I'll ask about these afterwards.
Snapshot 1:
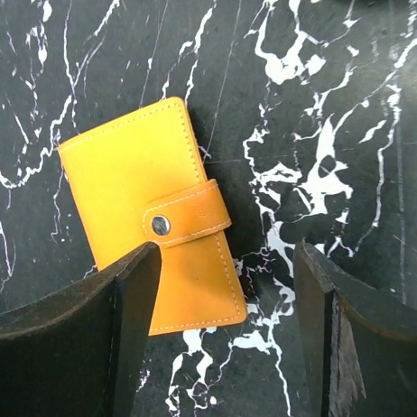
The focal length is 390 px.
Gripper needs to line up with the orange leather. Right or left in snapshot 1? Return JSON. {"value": "left"}
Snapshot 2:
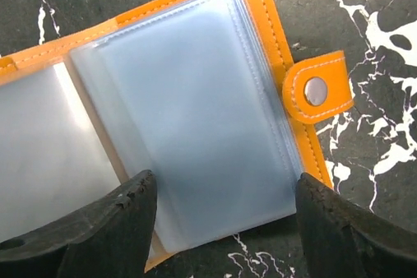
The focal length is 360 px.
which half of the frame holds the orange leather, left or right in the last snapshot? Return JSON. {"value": "right"}
